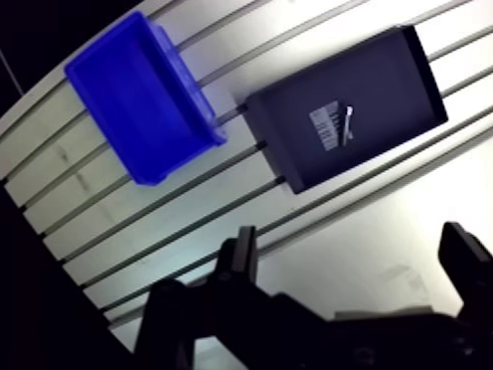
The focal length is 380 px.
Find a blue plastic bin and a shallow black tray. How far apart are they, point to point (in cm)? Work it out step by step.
Blue plastic bin: at (142, 98), depth ≈ 42.1 cm
Shallow black tray: at (402, 84), depth ≈ 43.0 cm
Difference in the image plane ≈ 30.9 cm
Depth difference = 43.0 − 42.1 = 0.9 cm
Straight-line distance = √(difference in the image plane² + depth difference²) = √(30.9² + 0.9²) = 30.9 cm
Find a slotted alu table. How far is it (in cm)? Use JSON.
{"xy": [441, 199], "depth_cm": 48.5}
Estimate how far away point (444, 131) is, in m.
0.464
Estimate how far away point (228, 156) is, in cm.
45.7
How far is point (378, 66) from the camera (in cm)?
42.2
